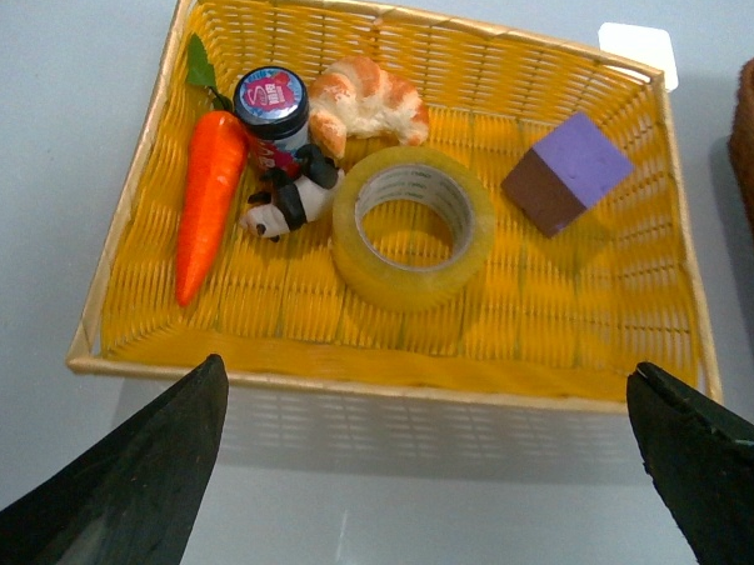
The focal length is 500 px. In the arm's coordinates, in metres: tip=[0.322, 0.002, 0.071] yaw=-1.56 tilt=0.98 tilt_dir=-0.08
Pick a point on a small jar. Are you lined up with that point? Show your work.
Small jar: at (271, 104)
Going straight down, the gripper lands at: (329, 466)
Offset right in the picture ≈ -0.055 m
Offset up in the picture ≈ 0.201 m
Picture right, in the arm's axes = (cos(yaw), sin(yaw)) = (cos(-1.56), sin(-1.56)) = (0.011, -1.000)
Picture up, in the arm's axes = (-sin(yaw), cos(yaw)) = (1.000, 0.011)
Move = offset right * picture right + offset up * picture up = -0.055 * (0.011, -1.000) + 0.201 * (1.000, 0.011) = (0.200, 0.057) m
Goal = tip + move = (0.322, 0.002) + (0.200, 0.057) = (0.522, 0.059) m
Distance to move = sqrt(0.200^2 + 0.057^2) = 0.208 m
Lined up (within 0.02 m)? 0.208 >= 0.02, so no
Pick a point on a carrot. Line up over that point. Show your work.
Carrot: at (211, 204)
Going straight down, the gripper lands at: (329, 466)
Offset right in the picture ≈ -0.092 m
Offset up in the picture ≈ 0.160 m
Picture right, in the arm's axes = (cos(yaw), sin(yaw)) = (cos(-1.56), sin(-1.56)) = (0.011, -1.000)
Picture up, in the arm's axes = (-sin(yaw), cos(yaw)) = (1.000, 0.011)
Move = offset right * picture right + offset up * picture up = -0.092 * (0.011, -1.000) + 0.160 * (1.000, 0.011) = (0.159, 0.094) m
Goal = tip + move = (0.322, 0.002) + (0.159, 0.094) = (0.481, 0.096) m
Distance to move = sqrt(0.159^2 + 0.094^2) = 0.185 m
Lined up to begin with (within 0.02 m)? 0.185 >= 0.02, so no
